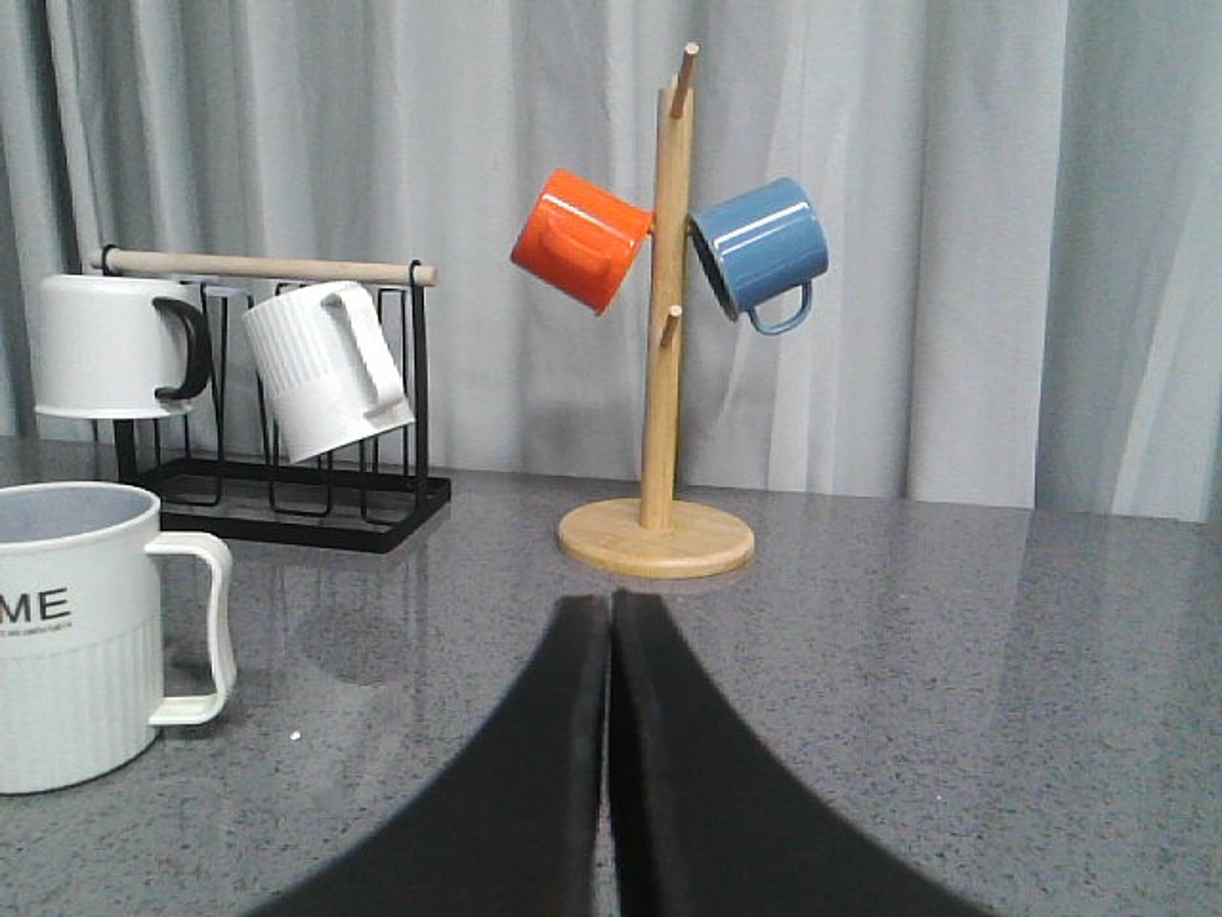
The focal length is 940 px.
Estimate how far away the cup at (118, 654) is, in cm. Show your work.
Physical size ≈ 11.0 cm
Opposite edges: (118, 484), (118, 768)
Size in the image = 768 - 484 = 284 px
Depth = focal length · physical size / size in the image = 940 · 11.0 / 284 = 36.4 cm
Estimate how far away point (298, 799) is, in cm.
34.3
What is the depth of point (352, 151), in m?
0.790
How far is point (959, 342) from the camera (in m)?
0.717
